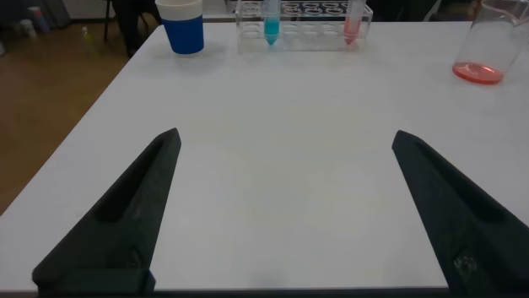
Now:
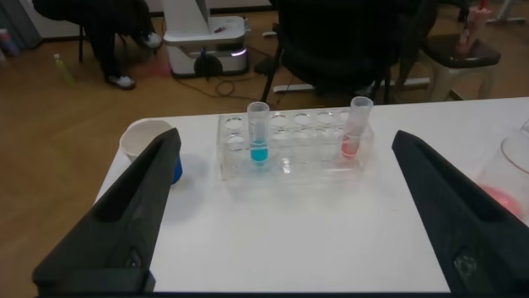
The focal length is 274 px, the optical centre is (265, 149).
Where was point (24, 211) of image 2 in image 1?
[48, 155]
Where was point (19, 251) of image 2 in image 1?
hidden
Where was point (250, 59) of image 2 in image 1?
hidden
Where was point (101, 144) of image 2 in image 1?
hidden
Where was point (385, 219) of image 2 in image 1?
[378, 77]
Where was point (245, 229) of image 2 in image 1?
[256, 77]
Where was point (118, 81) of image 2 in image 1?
hidden
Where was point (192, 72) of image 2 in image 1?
hidden
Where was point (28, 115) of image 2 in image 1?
[55, 80]
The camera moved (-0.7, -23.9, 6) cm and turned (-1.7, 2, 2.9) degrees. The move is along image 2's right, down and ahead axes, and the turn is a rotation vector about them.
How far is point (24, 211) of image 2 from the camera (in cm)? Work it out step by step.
In image 1: (48, 155)
Lens distortion: small
With the camera's turn undone = (48, 155) rotated by (1.7, -2, -2.9) degrees = (33, 158)
Disparity in y = 158 - 211 = -53 px
Pixels from centre = 158 - 149 = 9 px
Depth = (focal length × move down - pixels from centre × move ahead) / disparity = (274 × (-23.9) - 9 × 6) / (-53) = (-6548.6 - 54) / (-53) = -6602.6 / (-53) = 124.6 cm
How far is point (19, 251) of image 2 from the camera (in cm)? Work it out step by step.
In image 1: hidden, so can't triangulate
Depth ≈ 109.4 cm
